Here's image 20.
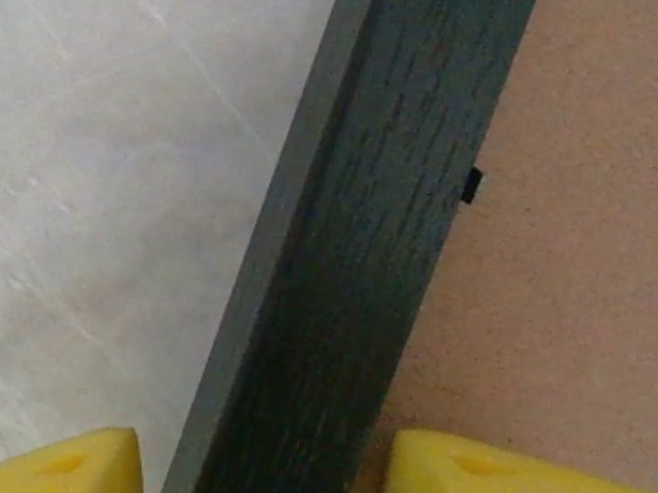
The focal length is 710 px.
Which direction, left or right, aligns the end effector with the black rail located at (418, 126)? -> right
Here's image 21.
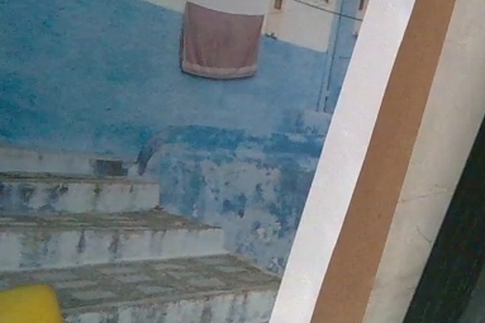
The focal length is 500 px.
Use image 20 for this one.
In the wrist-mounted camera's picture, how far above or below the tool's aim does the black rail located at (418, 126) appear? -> up by 0.043 m
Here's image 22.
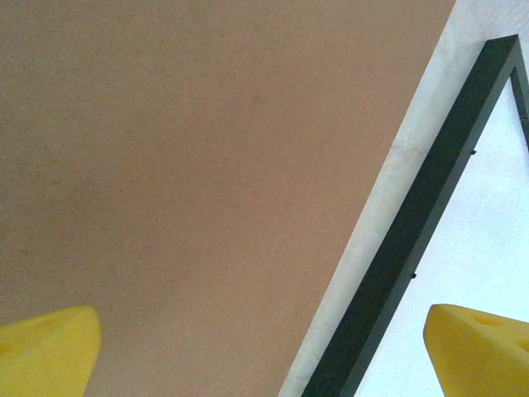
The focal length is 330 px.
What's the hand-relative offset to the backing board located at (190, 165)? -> left by 0.034 m, up by 0.019 m, forward by 0.078 m
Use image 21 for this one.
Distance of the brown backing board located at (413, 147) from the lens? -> approximately 0.187 m
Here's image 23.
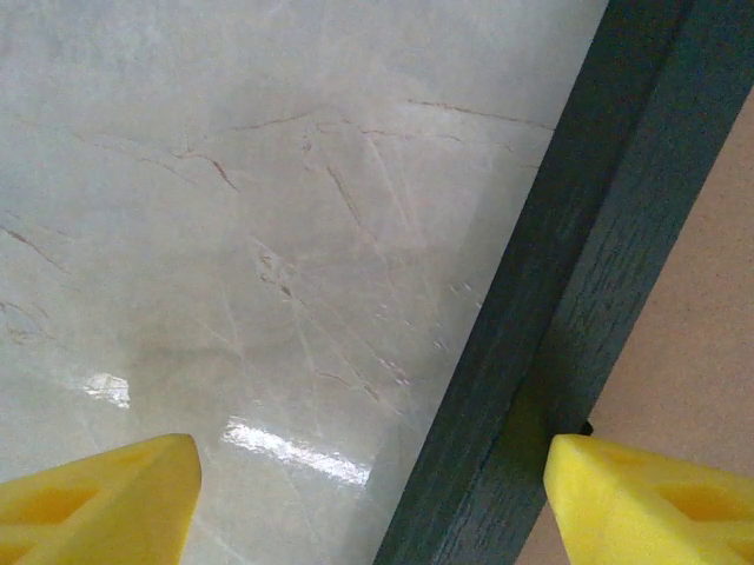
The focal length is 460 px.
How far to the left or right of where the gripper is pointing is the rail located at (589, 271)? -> right by 0.039 m
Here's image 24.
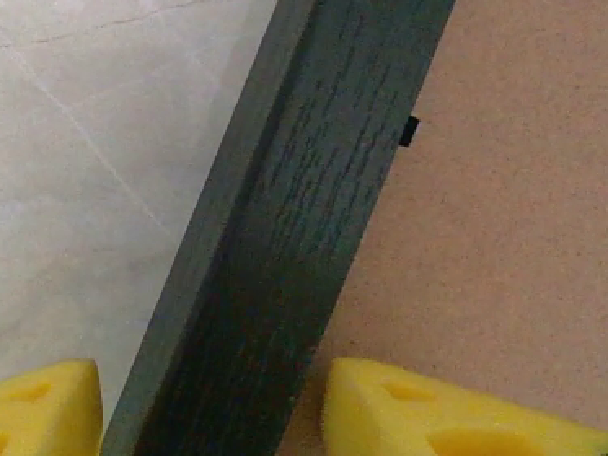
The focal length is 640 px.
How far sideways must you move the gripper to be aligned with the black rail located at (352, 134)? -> right by 0.018 m
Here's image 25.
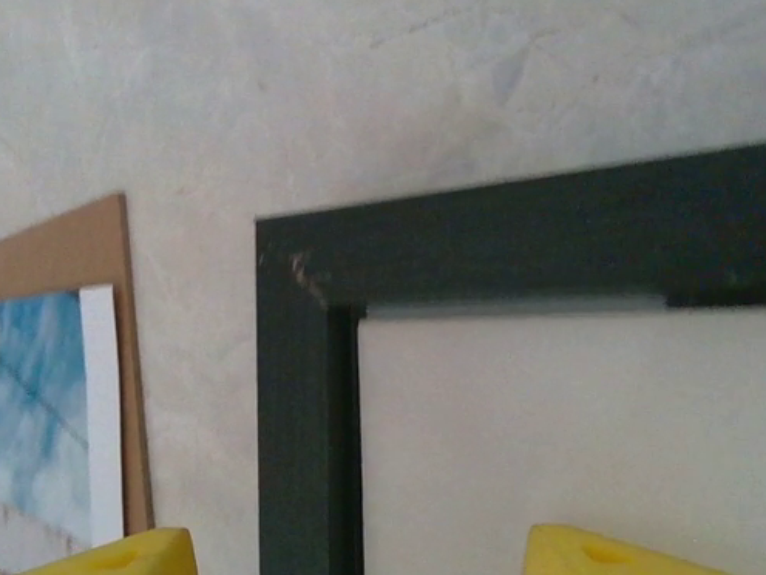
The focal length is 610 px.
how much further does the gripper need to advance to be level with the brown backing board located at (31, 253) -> approximately 0.132 m
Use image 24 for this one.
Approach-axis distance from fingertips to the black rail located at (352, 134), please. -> approximately 0.008 m
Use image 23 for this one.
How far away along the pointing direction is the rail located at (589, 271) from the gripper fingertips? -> approximately 0.007 m
